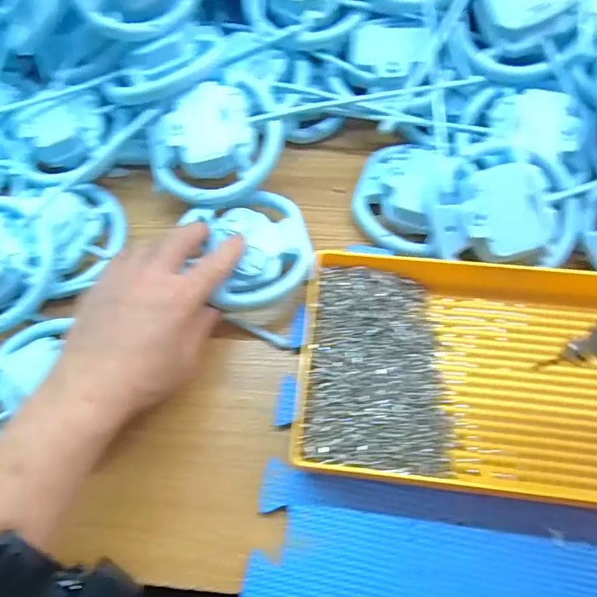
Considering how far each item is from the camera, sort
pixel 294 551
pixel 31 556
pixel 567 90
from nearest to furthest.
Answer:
pixel 31 556 → pixel 294 551 → pixel 567 90

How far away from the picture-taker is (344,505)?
291 millimetres

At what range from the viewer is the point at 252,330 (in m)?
0.352

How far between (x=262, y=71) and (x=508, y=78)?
0.627ft

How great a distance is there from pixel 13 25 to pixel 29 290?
8.73 inches

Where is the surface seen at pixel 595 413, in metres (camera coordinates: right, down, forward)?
(0.189, 0.075, 0.314)

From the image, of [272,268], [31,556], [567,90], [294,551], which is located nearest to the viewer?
[31,556]

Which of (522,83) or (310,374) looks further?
(522,83)

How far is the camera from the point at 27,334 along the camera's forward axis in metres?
0.333

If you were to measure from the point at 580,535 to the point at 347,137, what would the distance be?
1.161ft

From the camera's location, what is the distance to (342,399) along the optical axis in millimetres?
298

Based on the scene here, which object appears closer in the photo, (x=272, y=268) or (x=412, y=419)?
(x=412, y=419)

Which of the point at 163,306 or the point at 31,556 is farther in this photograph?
the point at 163,306

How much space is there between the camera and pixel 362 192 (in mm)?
395

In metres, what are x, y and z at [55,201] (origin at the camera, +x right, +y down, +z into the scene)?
(-0.185, -0.072, 0.363)

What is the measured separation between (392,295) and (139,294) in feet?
0.553

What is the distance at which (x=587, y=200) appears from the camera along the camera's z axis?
1.204ft

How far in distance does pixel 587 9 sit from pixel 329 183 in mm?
217

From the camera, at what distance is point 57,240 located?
1.161ft

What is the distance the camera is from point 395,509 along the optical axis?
29.2 centimetres

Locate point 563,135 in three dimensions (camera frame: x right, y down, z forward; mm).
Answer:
(194, -118, 378)

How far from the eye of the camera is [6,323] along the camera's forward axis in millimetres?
332

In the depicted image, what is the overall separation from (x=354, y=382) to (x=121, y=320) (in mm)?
147
